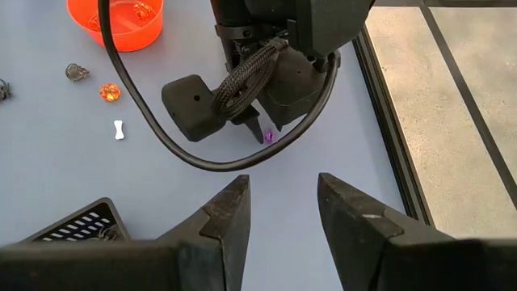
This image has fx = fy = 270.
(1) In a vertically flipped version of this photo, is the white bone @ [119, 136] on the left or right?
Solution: Left.
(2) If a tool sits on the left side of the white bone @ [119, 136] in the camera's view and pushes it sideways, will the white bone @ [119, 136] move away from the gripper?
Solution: No.
